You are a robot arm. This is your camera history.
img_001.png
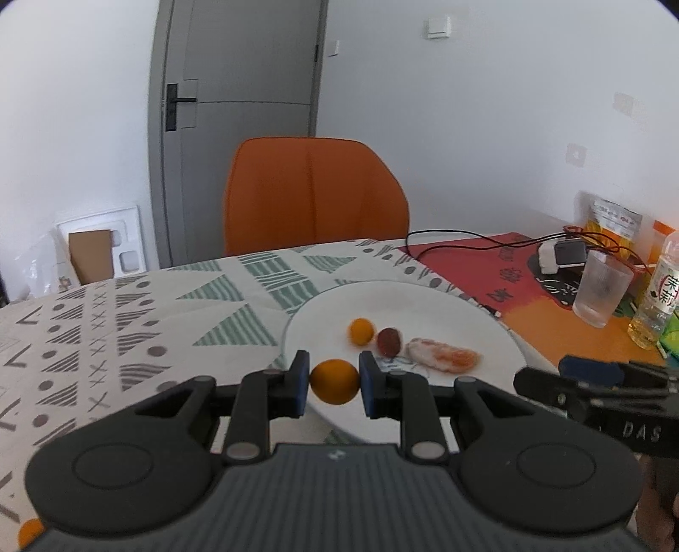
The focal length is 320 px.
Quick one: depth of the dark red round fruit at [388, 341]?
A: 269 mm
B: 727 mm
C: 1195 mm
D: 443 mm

A: 269 mm

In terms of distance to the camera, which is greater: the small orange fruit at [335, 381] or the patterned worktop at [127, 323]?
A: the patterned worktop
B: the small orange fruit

A: the patterned worktop

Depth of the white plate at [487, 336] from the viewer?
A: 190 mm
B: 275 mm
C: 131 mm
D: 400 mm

B: 275 mm

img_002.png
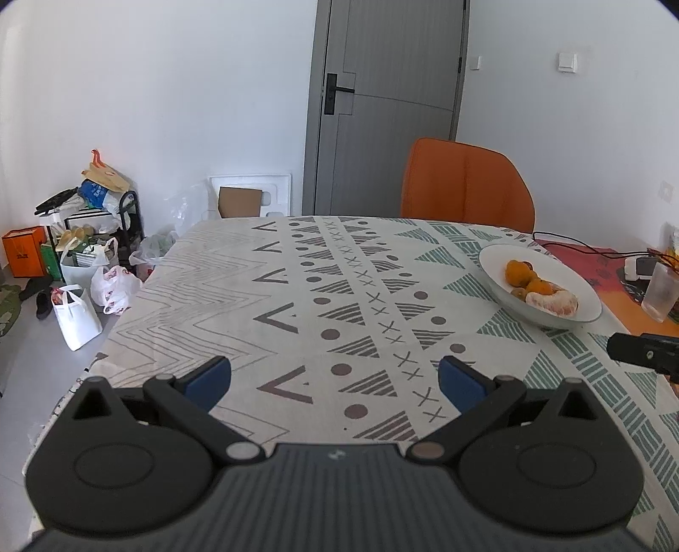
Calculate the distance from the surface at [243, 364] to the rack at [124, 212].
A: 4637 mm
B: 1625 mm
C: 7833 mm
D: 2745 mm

B: 1625 mm

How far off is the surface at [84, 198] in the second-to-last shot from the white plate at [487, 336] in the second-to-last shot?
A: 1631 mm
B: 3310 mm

A: 1631 mm

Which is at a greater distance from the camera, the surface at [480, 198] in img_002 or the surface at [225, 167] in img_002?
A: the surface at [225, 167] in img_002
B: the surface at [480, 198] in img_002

A: the surface at [225, 167] in img_002

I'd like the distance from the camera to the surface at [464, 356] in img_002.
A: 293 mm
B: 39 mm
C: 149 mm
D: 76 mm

A: 293 mm

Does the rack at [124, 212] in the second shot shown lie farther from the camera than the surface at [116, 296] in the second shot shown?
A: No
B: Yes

B: Yes

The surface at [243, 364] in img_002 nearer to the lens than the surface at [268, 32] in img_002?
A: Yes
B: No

A: Yes

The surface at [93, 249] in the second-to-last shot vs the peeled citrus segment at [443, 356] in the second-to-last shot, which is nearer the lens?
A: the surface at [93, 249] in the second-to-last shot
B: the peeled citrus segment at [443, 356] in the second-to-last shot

B: the peeled citrus segment at [443, 356] in the second-to-last shot

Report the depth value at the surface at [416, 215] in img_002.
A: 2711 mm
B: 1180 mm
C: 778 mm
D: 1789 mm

C: 778 mm

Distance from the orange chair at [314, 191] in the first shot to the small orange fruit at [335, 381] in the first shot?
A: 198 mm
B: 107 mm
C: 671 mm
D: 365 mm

C: 671 mm

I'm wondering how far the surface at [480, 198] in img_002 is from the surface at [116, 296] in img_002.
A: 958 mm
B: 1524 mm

B: 1524 mm

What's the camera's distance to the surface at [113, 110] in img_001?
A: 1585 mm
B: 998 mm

B: 998 mm

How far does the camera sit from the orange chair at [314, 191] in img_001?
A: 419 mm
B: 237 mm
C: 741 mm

C: 741 mm

